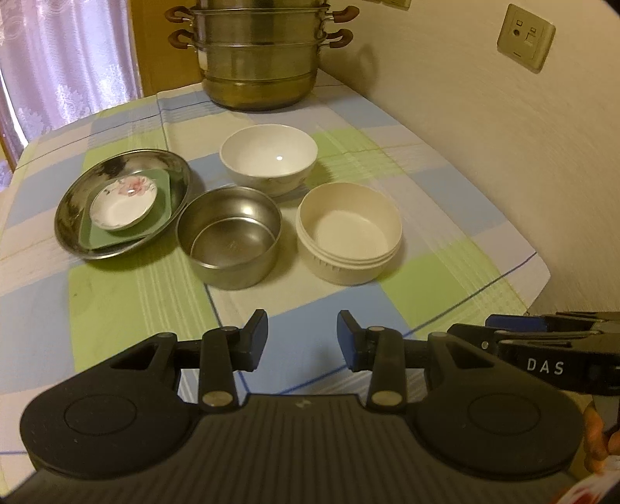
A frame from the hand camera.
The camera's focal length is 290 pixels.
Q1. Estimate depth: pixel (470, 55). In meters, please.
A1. 0.353m

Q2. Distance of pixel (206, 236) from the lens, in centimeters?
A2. 33.4cm

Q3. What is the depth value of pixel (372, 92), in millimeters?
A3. 616mm

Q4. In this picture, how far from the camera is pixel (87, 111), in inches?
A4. 44.4in

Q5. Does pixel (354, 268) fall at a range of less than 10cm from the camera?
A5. no

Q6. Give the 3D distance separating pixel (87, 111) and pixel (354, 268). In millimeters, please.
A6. 1676mm

